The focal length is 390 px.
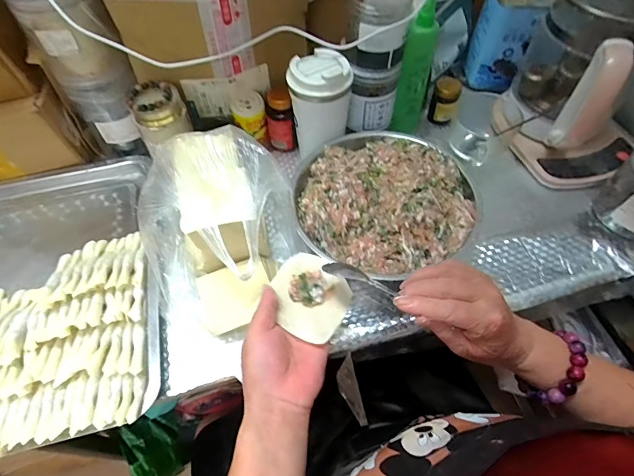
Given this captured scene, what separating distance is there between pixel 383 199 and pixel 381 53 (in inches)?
7.71

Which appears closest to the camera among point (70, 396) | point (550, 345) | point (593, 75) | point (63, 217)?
point (550, 345)

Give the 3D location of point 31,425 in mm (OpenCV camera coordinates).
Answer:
(-286, 188, 386)

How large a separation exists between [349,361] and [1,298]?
0.45 m

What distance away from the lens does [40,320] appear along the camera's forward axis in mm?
446

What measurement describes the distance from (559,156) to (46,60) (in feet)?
2.35

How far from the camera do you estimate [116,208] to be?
0.58m

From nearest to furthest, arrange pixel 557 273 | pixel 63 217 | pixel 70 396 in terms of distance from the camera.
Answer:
1. pixel 70 396
2. pixel 557 273
3. pixel 63 217

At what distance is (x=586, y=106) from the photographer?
497mm

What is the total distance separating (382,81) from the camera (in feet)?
1.78

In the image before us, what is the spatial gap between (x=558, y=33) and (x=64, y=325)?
0.68 m

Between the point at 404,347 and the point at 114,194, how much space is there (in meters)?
0.47

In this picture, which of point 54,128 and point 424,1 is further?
point 54,128

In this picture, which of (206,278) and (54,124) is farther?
(54,124)

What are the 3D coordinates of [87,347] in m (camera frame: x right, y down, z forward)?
(-0.259, 0.123, 0.433)

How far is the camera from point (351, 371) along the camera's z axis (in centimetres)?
45.4

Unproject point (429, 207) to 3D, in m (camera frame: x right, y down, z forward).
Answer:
(0.135, -0.036, 0.461)

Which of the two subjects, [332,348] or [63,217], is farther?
[63,217]

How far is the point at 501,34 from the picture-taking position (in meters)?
0.61

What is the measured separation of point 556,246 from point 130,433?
2.759 ft

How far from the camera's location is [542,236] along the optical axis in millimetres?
514

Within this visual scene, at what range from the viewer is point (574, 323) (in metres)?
0.74

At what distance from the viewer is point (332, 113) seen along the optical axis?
1.730 ft
